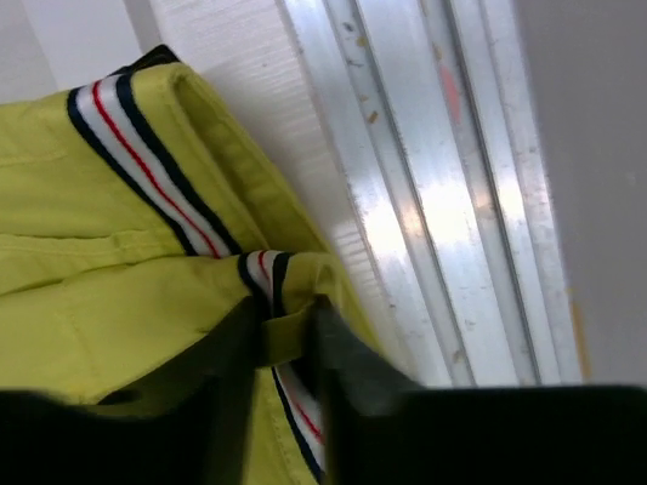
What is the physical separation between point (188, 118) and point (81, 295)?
78 mm

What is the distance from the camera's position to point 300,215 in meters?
0.16

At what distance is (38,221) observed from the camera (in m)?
0.15

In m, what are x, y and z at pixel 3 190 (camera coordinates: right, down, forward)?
(-0.096, -0.016, 0.139)

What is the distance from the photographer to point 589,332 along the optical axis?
212 mm

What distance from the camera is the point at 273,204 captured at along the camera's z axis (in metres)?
0.15

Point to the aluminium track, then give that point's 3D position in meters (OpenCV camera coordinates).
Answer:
(423, 192), at (0.037, -0.019, 0.182)

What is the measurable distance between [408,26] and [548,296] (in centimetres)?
12.3

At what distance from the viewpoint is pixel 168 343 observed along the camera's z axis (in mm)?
160

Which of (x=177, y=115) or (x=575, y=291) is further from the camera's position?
(x=575, y=291)

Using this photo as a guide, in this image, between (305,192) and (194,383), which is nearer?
(194,383)

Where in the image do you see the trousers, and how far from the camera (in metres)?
[35, 228], 0.154 metres

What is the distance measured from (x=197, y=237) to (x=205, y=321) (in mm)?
28

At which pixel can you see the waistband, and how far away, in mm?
(143, 155), 127 mm

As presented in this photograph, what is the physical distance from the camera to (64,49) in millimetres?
154

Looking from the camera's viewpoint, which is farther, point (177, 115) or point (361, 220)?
point (361, 220)

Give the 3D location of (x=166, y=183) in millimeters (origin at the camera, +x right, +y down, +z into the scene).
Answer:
(-45, -17, 135)

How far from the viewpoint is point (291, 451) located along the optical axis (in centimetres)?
18.3

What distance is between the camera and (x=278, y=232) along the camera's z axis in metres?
0.16

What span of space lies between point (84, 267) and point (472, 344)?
6.36 inches
